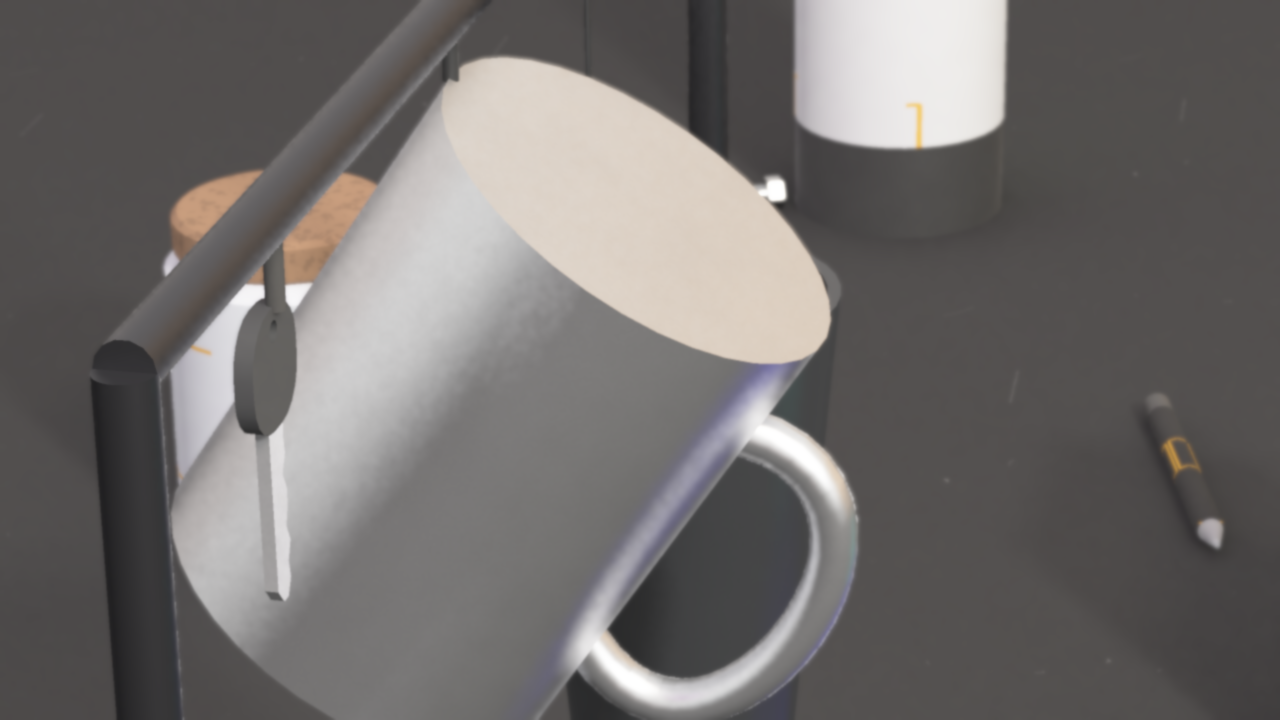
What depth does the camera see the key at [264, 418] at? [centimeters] About 63.4 centimetres.
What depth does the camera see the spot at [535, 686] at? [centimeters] About 75.4 centimetres.
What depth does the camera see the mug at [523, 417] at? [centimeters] About 70.7 centimetres.
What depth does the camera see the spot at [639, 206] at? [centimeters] About 73.4 centimetres.
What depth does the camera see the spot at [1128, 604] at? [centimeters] About 126.0 centimetres.
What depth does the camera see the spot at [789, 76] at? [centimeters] About 177.0 centimetres.
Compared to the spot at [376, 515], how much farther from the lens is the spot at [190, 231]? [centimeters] That's about 51.9 centimetres.
